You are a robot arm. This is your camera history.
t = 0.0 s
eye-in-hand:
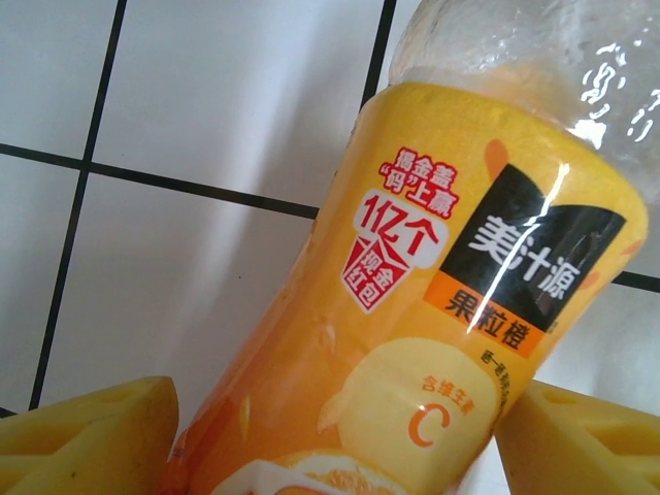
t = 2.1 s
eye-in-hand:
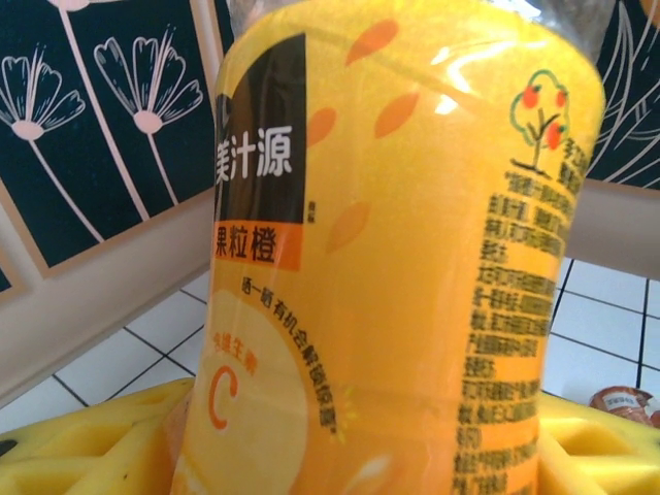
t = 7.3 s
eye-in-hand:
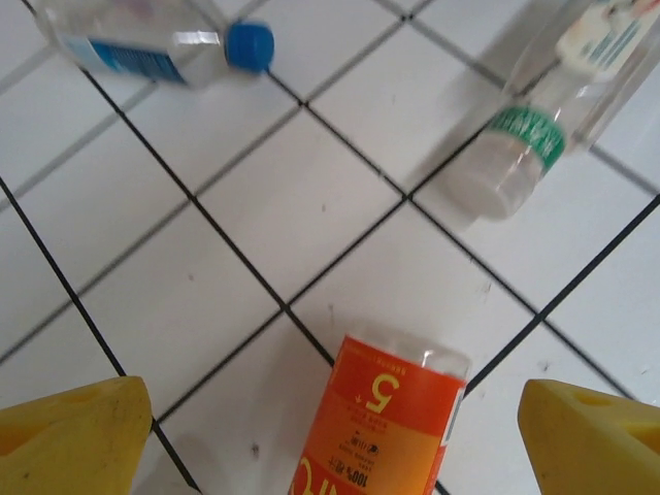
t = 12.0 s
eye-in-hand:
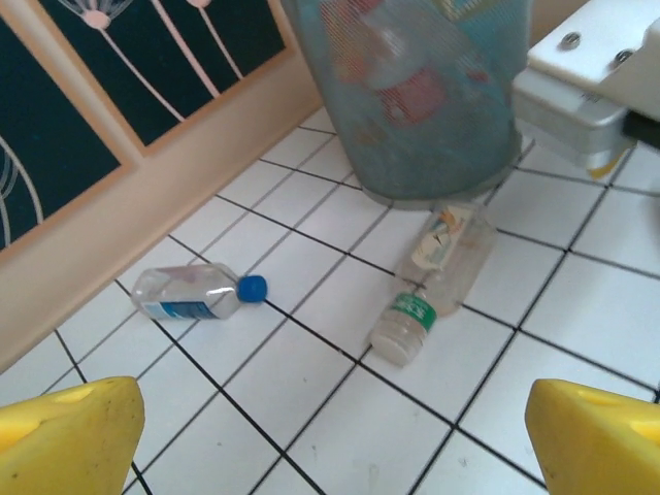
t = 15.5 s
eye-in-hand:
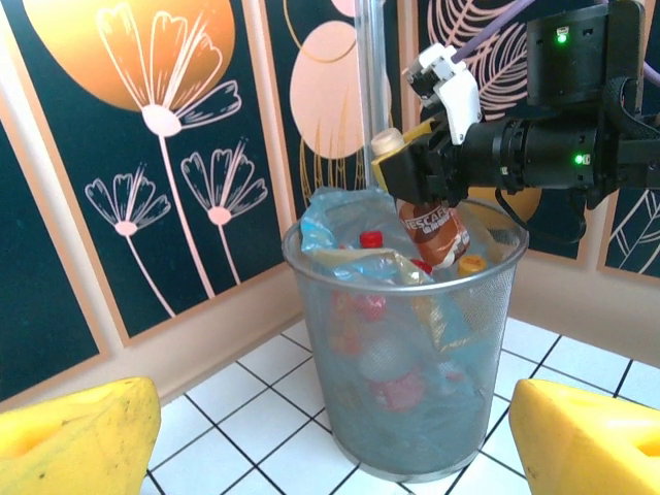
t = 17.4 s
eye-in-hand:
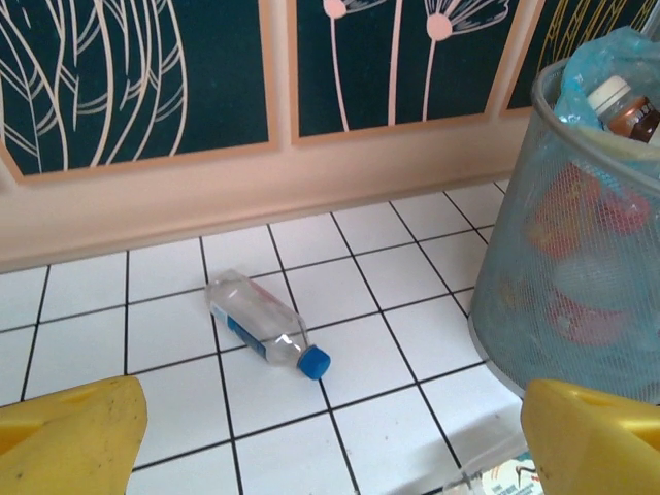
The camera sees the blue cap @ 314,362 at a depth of 413 mm.
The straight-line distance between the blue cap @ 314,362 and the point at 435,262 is 247 mm.
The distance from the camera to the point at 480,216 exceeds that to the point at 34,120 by 186 mm.
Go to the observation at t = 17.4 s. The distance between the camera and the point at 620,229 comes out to 282 mm.
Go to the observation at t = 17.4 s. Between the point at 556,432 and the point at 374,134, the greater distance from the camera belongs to the point at 374,134.
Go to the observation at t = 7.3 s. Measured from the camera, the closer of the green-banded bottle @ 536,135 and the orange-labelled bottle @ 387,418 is the orange-labelled bottle.
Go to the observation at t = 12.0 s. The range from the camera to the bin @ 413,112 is 397 mm.
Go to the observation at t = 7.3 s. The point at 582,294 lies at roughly 218 mm from the camera.
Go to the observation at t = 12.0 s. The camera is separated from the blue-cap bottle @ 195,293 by 444 mm.
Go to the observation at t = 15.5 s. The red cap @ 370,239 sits 534 mm from the camera.
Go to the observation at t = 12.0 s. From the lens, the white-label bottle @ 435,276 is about 345 mm away.
